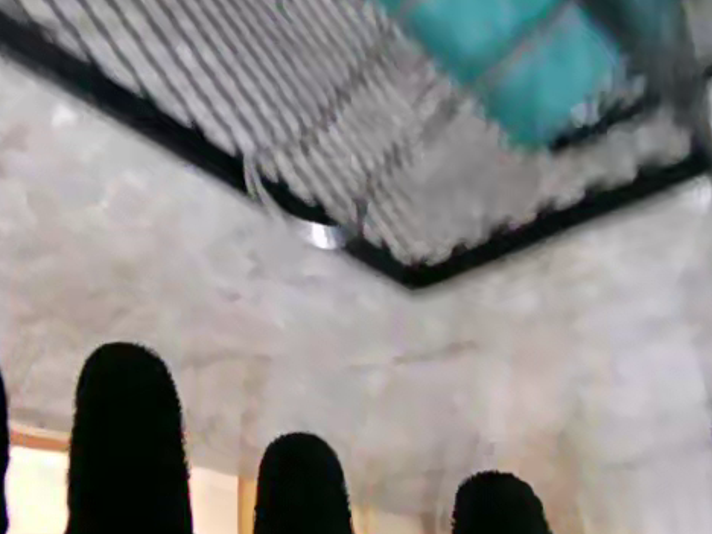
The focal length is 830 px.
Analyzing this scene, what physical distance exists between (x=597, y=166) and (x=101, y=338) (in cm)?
22.8

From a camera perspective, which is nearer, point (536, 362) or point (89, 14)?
point (89, 14)

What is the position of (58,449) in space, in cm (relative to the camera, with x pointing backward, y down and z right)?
(-47.4, 10.7, -17.4)

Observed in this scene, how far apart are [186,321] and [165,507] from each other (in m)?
0.265

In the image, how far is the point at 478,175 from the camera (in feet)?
0.904

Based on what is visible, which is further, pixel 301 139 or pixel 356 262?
pixel 356 262

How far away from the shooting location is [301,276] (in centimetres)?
33.1

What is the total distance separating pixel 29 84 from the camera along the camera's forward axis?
0.235 m

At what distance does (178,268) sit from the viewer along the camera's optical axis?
322mm

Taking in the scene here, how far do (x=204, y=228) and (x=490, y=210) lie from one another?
0.101 meters

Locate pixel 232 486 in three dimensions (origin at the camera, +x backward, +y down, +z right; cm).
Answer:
(-55.1, 14.9, -8.4)

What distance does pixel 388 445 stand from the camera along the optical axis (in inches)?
20.10

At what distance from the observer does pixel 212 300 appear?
34.5cm

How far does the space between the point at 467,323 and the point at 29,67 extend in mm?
211

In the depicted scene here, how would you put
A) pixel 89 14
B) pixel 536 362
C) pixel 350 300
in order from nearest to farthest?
pixel 89 14 < pixel 350 300 < pixel 536 362

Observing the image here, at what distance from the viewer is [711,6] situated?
215 mm

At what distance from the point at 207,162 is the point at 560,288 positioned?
0.157 meters

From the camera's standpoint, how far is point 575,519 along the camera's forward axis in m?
0.682

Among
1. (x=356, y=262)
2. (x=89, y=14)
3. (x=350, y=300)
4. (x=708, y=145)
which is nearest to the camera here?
(x=89, y=14)

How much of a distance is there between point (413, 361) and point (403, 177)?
149mm

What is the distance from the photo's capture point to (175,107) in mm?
244

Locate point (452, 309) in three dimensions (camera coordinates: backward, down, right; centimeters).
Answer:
(-35.6, 1.9, 4.1)

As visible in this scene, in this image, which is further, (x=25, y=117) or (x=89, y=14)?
(x=25, y=117)
